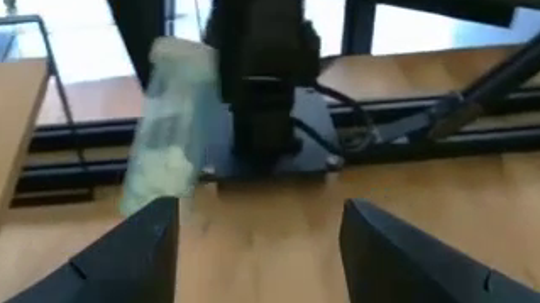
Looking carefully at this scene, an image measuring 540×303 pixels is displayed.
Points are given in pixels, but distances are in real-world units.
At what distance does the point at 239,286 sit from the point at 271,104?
0.15 meters

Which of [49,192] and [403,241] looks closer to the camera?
[403,241]

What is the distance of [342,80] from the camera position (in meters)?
0.61

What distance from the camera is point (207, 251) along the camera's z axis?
43.9cm

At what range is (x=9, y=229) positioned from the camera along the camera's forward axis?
45.1cm

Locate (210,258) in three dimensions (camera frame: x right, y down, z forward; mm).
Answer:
(-48, 84, 433)

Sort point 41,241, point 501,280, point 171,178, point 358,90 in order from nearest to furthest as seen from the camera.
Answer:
point 501,280
point 171,178
point 41,241
point 358,90

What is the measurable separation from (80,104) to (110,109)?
3.8cm

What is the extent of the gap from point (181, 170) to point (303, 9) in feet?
0.83

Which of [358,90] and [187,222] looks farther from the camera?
[358,90]

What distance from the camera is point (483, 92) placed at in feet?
1.58

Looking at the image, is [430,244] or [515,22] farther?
[515,22]

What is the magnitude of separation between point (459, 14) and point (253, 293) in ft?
1.47

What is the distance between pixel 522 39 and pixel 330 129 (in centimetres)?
32.4

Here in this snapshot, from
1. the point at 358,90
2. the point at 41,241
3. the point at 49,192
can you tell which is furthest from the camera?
the point at 358,90

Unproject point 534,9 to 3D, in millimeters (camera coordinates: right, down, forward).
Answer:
(287, -157, 625)

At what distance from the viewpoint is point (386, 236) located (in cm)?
8.7

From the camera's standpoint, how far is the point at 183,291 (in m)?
0.41

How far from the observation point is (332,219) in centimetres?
46.6

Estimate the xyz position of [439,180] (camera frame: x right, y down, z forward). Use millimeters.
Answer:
(147, 25, 503)

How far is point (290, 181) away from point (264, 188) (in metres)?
0.02

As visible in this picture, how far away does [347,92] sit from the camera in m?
0.59

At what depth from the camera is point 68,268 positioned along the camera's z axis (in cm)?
7.2
